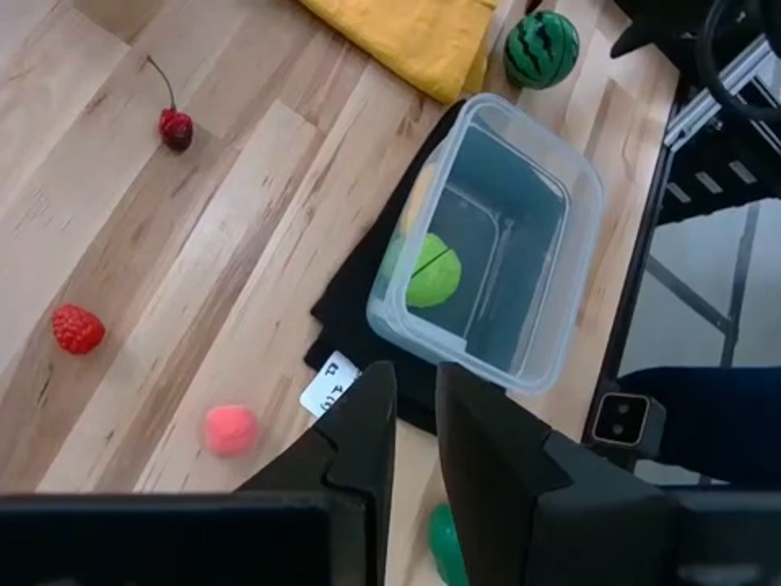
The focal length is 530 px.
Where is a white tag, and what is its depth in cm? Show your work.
Location: (337, 373)
Edge pixels: (307, 410), (348, 361)
Size in the image = sqrt((348 - 307)^2 + (410 - 361)^2) = 64 px
Physical size ≈ 4.2 cm
Depth = focal length * physical size / size in the image = 530 * 4.2 / 64 = 34.8 cm
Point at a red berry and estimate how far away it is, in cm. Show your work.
Location: (77, 327)
Edge pixels: (56, 309), (93, 346)
Size in the image = sqrt((93 - 56)^2 + (346 - 309)^2) = 52 px
Physical size ≈ 2.7 cm
Depth = focal length * physical size / size in the image = 530 * 2.7 / 52 = 27.5 cm
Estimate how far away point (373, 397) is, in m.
0.086
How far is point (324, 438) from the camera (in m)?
0.071
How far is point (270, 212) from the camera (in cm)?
35.6
